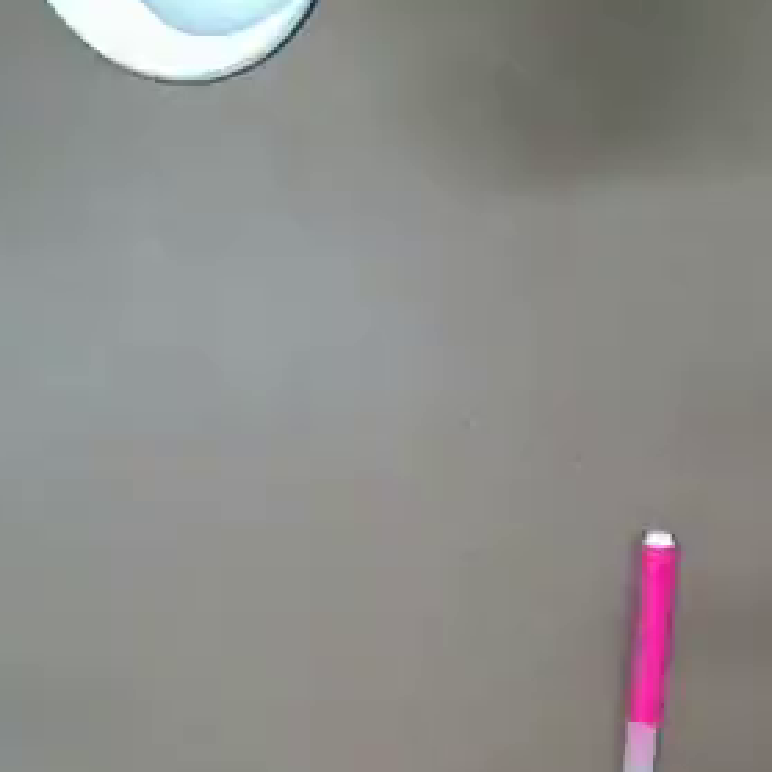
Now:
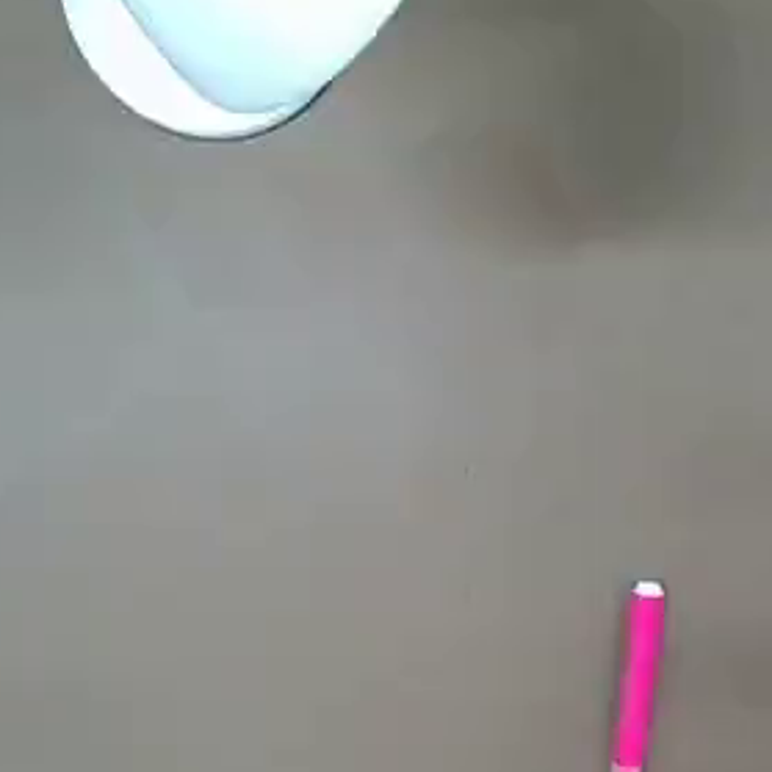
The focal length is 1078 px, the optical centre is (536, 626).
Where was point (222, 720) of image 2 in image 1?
[226, 691]
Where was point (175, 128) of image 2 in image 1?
[151, 73]
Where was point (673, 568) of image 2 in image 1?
[681, 518]
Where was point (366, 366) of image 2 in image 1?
[358, 318]
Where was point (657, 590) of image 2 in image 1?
[667, 541]
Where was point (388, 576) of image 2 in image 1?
[390, 537]
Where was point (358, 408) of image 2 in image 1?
[351, 362]
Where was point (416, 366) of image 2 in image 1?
[410, 316]
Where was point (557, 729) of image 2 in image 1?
[569, 687]
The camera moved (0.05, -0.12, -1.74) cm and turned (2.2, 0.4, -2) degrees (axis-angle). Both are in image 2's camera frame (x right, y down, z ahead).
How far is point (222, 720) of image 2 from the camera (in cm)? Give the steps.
Match in image 1: (226, 691)
Lens distortion: small
With the camera's turn undone = (226, 691) rotated by (-2.2, -0.4, 2) degrees = (214, 722)
Shift in x = 214 − 222 = -8 px, too small to triangulate
Depth ≈ 57.5 cm
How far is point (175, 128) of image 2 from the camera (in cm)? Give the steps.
Match in image 1: (151, 73)
Lens distortion: too large to triangulate
Depth ≈ 51.0 cm
